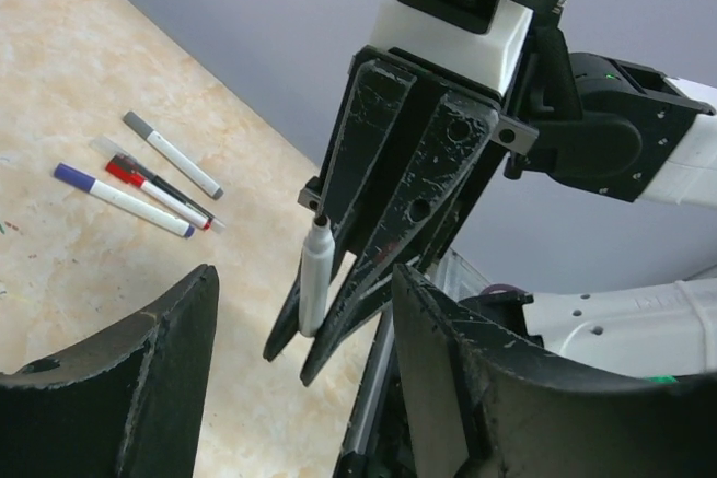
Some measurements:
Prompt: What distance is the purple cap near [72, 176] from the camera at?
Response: 38.3 cm

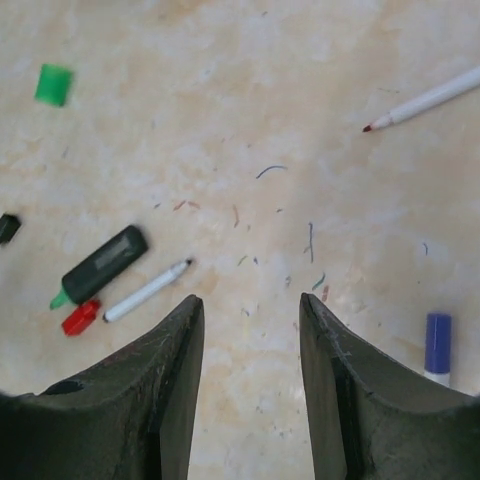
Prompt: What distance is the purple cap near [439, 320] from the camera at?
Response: 22.6 cm

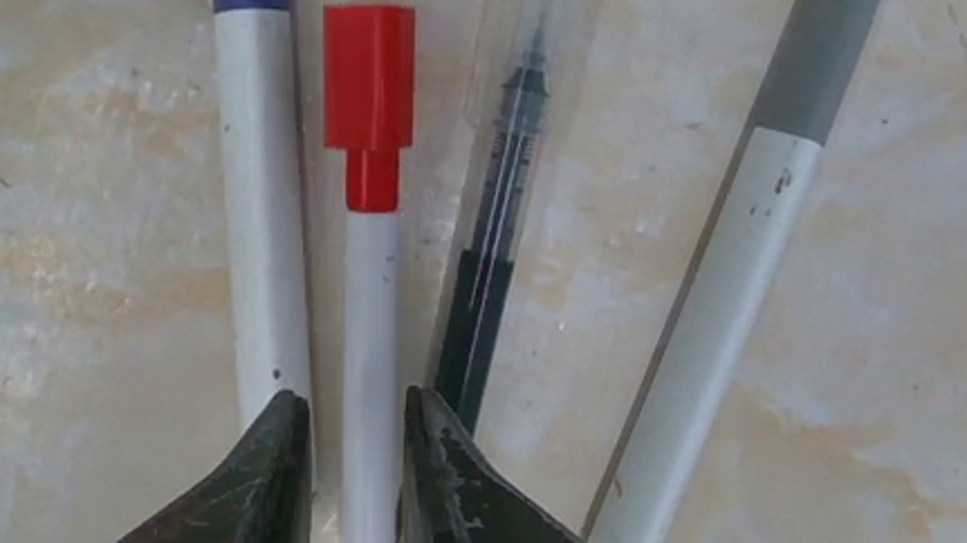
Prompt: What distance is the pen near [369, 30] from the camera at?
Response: 15.4 cm

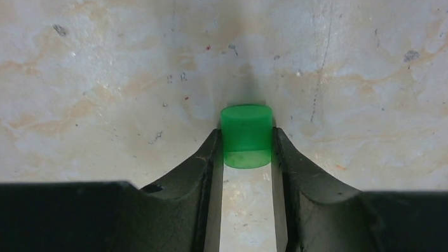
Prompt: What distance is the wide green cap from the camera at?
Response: 13.4 cm

